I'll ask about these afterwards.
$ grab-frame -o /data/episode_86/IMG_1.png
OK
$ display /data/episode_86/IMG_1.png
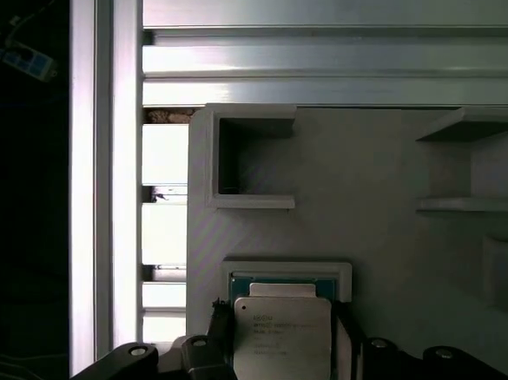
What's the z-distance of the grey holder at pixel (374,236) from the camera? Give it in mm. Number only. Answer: 162
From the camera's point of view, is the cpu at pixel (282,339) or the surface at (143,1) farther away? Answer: surface at (143,1)
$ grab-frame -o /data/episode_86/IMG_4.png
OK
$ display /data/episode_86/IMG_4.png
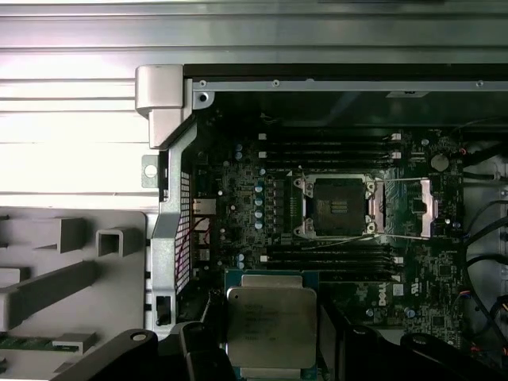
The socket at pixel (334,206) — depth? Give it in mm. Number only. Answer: 359
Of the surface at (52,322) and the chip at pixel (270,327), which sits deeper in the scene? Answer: surface at (52,322)
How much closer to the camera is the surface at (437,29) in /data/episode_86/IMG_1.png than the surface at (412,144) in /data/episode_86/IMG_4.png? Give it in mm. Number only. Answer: 189
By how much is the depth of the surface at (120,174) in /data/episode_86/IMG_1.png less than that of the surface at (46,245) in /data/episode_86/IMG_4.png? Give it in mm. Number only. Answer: 205
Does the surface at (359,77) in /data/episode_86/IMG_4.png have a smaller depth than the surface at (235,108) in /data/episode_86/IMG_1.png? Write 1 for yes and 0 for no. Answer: 0
